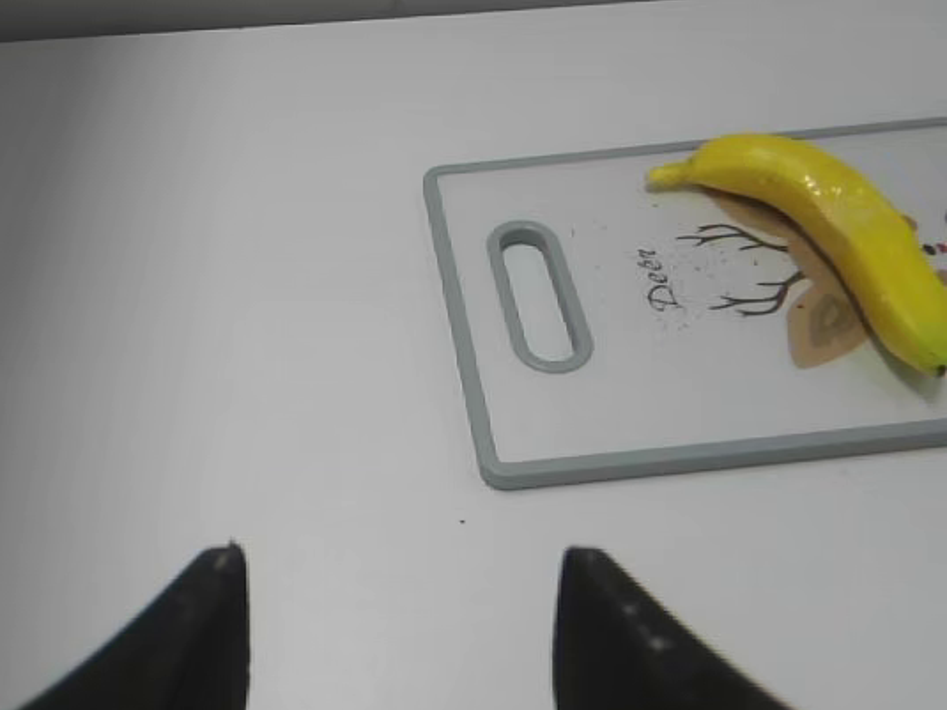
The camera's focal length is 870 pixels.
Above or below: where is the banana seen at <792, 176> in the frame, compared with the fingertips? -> above
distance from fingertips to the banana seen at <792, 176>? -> 43 cm
